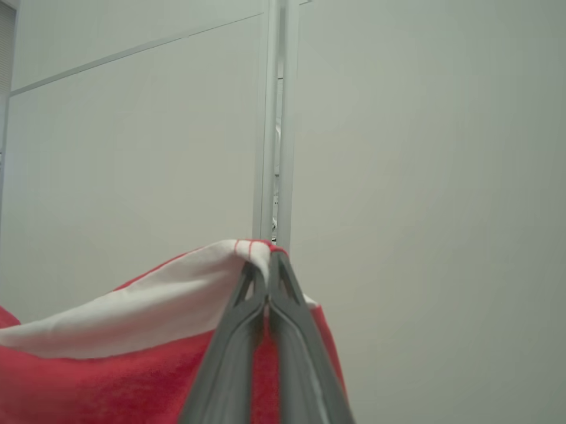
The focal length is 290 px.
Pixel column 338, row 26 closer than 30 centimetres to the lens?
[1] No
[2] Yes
1
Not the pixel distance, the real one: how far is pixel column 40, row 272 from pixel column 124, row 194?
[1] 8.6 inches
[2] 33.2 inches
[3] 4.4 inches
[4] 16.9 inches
4
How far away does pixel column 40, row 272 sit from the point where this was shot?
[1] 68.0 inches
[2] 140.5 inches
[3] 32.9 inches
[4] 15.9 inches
3
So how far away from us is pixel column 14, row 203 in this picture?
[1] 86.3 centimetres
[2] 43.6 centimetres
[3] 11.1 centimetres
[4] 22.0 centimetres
1
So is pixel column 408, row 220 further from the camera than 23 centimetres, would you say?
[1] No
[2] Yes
2
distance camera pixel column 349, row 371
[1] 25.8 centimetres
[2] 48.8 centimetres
2
